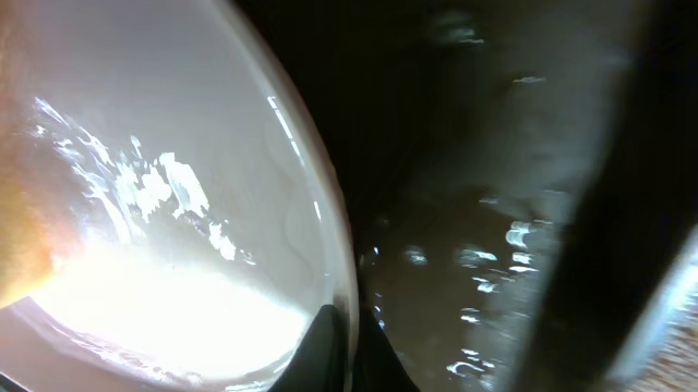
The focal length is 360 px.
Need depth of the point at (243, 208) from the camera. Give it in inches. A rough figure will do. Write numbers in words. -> Four inches
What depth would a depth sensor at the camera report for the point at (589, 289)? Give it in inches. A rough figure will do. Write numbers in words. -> Three inches
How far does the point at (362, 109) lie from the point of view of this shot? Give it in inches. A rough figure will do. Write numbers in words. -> Three inches
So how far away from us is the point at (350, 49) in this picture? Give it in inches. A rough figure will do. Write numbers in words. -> Three inches
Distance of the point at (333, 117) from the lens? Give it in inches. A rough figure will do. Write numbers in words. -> Three inches
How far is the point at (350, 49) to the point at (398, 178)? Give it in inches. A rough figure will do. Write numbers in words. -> One inch
